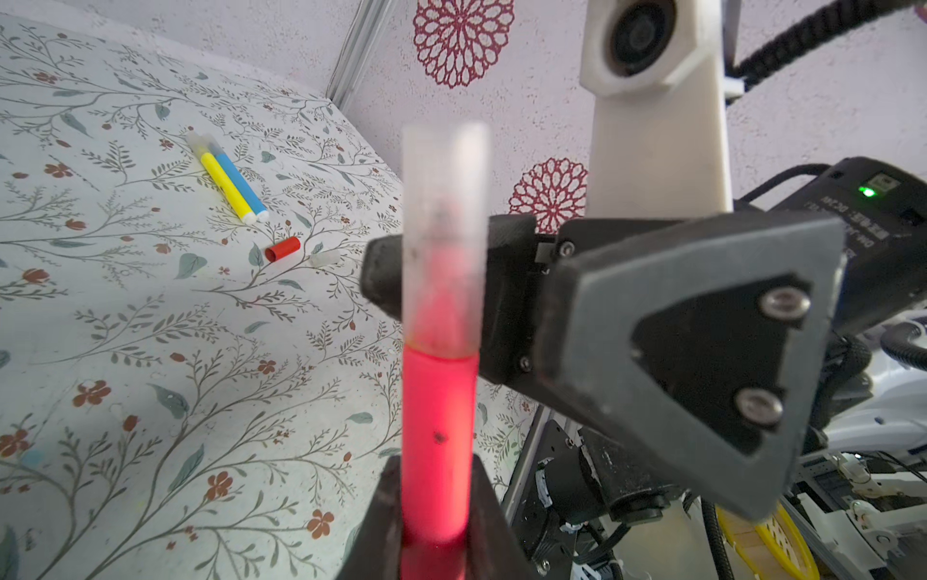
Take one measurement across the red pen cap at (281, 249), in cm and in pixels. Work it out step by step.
Actual span ≈ 3.9 cm
Edges: (266, 257), (299, 241)
Apparent span = √((299 - 266)² + (257 - 241)²) = 37 px
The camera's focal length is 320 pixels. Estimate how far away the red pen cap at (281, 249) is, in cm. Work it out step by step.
Distance from the camera = focal length × actual span / apparent span = 320 × 3.9 / 37 = 33.7 cm
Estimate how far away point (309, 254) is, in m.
0.40
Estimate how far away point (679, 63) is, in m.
0.10
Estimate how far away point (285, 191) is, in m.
0.44
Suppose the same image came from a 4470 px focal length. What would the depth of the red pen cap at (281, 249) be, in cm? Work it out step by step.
Distance from the camera = focal length × actual span / apparent span = 4470 × 3.9 / 37 = 471.2 cm
